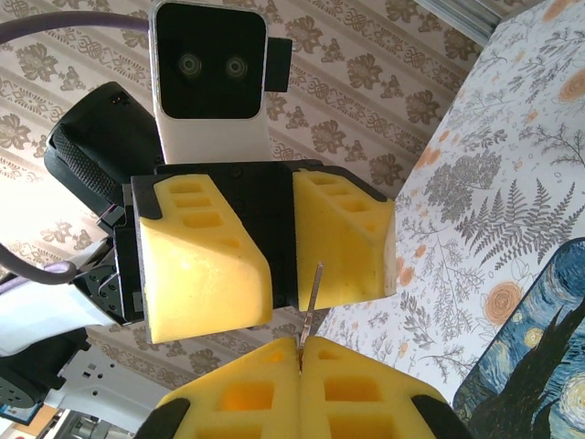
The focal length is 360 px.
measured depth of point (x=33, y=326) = 12.1 in.
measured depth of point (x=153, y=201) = 4.1 in.
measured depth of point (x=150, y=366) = 31.0 in.
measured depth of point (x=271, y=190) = 6.3 in.
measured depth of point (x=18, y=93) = 26.2 in.
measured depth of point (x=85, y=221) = 28.4 in.
